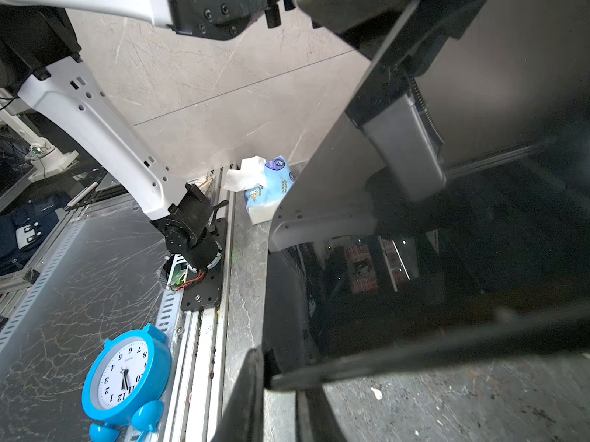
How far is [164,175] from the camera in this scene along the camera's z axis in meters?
0.35

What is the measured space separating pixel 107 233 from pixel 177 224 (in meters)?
0.41

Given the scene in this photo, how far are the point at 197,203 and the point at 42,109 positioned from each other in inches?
8.08

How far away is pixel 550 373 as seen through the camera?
0.27 m

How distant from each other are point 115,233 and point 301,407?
2.355 ft

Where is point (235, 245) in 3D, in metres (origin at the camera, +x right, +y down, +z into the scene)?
(-0.122, 0.046, 0.493)

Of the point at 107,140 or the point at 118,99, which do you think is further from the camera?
the point at 118,99

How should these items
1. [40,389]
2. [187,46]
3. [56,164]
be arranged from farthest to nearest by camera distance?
[56,164]
[187,46]
[40,389]

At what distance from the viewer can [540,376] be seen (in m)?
0.27

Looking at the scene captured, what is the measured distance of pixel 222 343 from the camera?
14.40 inches

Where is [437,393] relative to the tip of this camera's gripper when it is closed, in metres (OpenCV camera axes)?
(0.158, 0.123, 0.181)

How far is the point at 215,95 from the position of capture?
58.3 centimetres

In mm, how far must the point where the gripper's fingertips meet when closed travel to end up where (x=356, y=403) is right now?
248

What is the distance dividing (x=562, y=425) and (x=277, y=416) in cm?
27.6

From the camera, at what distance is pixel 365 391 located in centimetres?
29.0

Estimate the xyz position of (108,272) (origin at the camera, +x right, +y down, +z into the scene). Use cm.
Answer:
(-41.1, 10.5, 52.1)

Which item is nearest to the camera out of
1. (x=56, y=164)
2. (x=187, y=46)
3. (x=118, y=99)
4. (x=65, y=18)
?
(x=65, y=18)

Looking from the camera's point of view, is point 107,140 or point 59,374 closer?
point 107,140

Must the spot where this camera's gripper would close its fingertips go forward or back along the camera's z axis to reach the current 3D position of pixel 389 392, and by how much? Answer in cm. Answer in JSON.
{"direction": "forward", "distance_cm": 19.0}

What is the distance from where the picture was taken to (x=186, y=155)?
0.67 metres

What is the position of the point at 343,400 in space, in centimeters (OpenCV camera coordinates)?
(5.4, 19.3, 28.8)

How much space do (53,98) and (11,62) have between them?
0.04 metres

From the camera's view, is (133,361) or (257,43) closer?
(133,361)

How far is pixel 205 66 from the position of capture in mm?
543

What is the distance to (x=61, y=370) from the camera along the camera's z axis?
0.39 meters

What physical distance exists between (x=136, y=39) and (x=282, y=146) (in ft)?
1.26

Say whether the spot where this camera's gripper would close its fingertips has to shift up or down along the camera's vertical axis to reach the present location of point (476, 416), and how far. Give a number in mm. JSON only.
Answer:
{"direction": "down", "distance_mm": 132}
